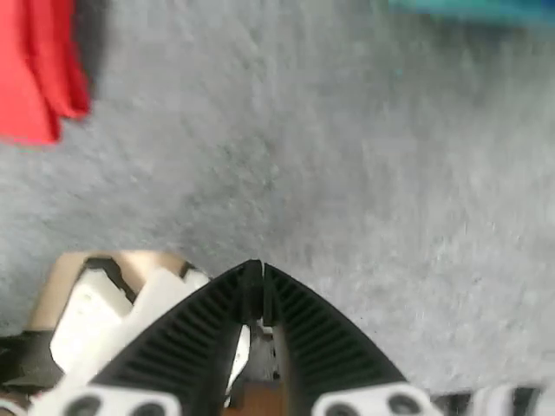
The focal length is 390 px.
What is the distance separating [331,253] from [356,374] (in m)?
0.13

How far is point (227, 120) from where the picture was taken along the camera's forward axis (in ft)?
0.60

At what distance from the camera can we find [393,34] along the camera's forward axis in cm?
16.7

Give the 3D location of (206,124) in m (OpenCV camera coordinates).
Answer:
(-0.037, -0.040, 0.184)

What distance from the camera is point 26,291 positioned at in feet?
0.73

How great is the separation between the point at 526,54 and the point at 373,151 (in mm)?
77

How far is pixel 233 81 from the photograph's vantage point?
176 mm

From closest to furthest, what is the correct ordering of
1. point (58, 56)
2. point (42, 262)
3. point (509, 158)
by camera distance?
point (58, 56) < point (509, 158) < point (42, 262)

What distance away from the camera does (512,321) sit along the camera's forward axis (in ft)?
0.75

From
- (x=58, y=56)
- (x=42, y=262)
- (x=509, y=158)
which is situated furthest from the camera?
(x=42, y=262)

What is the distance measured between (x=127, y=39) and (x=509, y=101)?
172 mm

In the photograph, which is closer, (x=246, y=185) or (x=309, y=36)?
(x=309, y=36)

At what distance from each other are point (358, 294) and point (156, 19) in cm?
16.9

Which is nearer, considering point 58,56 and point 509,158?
point 58,56

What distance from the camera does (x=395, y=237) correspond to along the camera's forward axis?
0.21 meters

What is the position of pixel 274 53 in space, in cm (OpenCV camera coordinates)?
(-0.5, -6.8, 17.1)

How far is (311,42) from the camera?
169 millimetres

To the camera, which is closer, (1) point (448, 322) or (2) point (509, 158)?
(2) point (509, 158)

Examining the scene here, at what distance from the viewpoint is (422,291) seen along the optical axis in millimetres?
220

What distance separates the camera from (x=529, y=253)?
211 mm

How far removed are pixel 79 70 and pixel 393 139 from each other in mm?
145

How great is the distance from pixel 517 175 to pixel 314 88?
10.9 centimetres

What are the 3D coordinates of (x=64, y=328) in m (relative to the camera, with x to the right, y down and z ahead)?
(-0.119, 0.065, 0.212)
